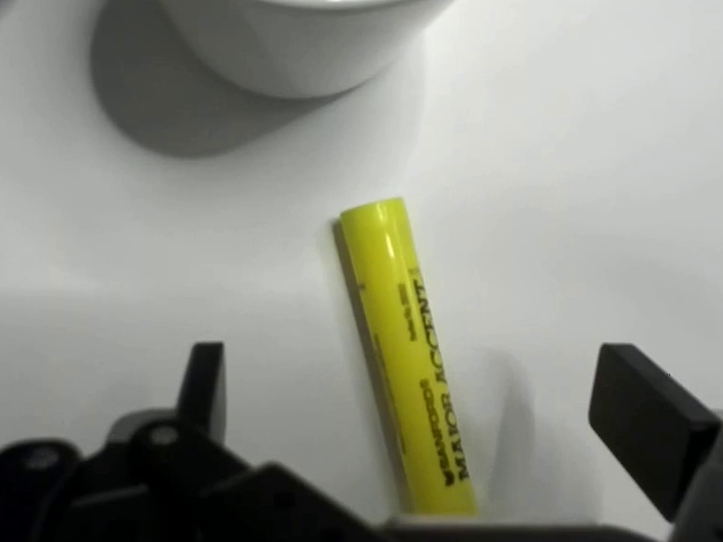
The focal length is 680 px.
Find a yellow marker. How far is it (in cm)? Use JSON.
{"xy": [408, 327], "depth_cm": 18.3}
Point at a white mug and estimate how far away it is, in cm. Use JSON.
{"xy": [301, 42], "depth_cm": 13.2}
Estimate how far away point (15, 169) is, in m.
0.196
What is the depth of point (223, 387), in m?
0.144
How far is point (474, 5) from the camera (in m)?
0.202
